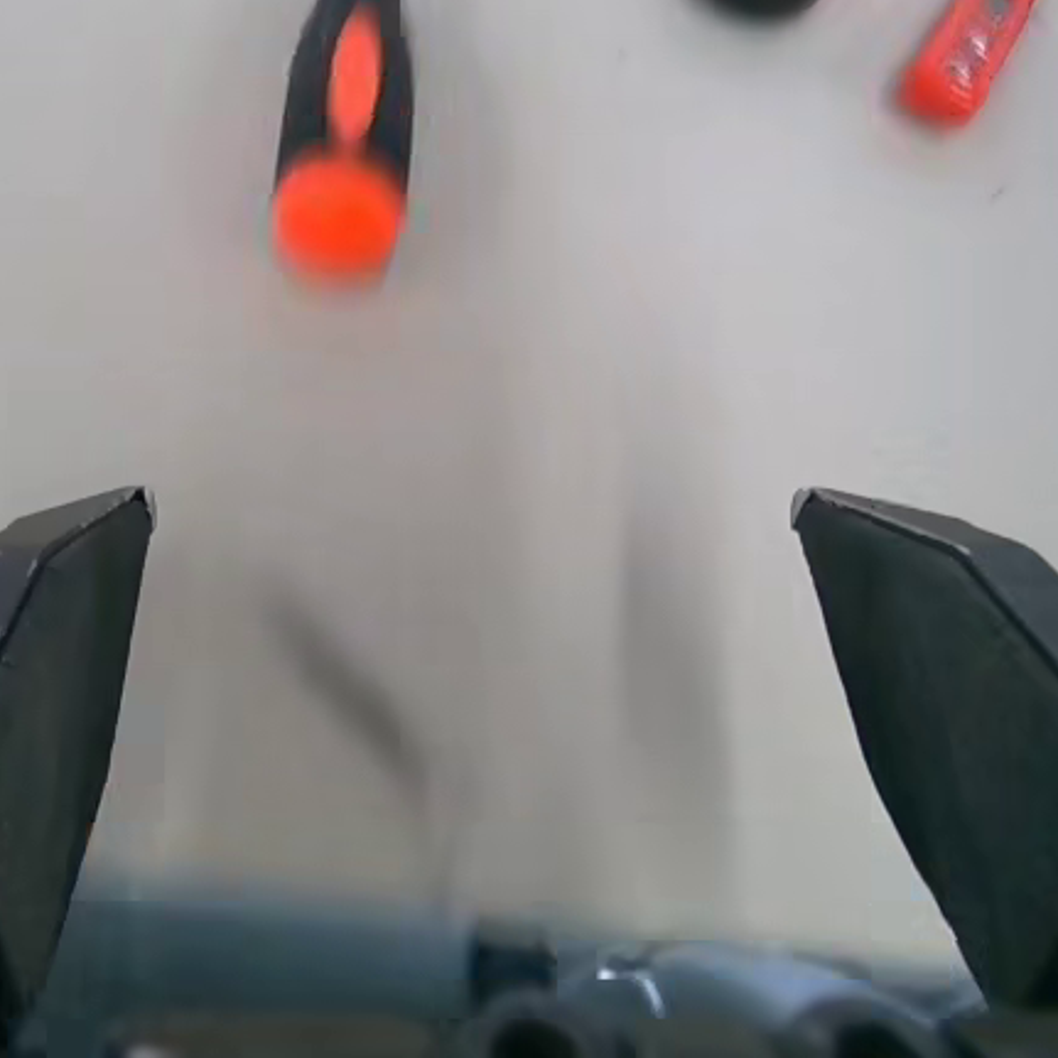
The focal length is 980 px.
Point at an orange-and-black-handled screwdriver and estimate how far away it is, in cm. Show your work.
Position in the image: (342, 168)
Opposite edges: (290, 77), (410, 86)
Size in pixels = √((410 − 290)² + (86 − 77)²) = 120 px
Physical size ≈ 2.1 cm
Distance = focal length × physical size ÷ size in pixels = 980 × 2.1 ÷ 120 = 17.1 cm
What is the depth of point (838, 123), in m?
0.20
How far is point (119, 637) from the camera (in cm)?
9.4
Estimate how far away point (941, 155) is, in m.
0.20
